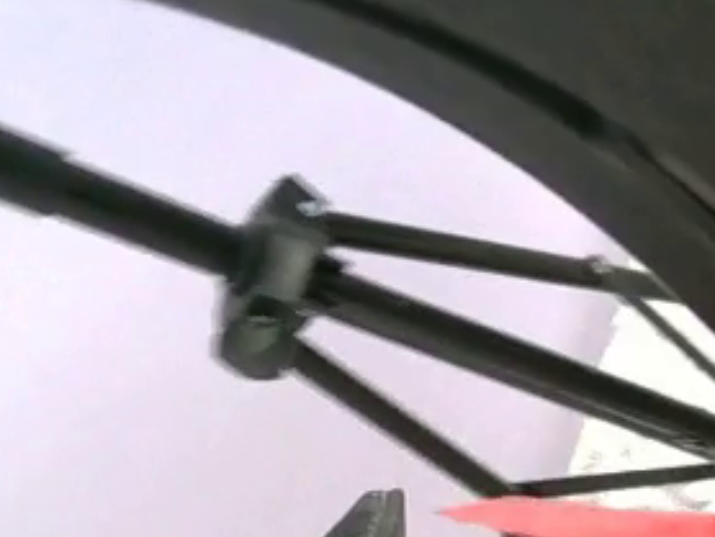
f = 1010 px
1. Checking: how far is the surface at column 322, row 335 from my camera right now? Give it in cm.
61.1 cm
2. Range to the surface at column 423, row 343? Give it in cm.
34.7 cm
3. Based on this photo, what's the distance between the surface at column 322, row 335 and the surface at column 495, row 422? Give it in cm.
13.1 cm
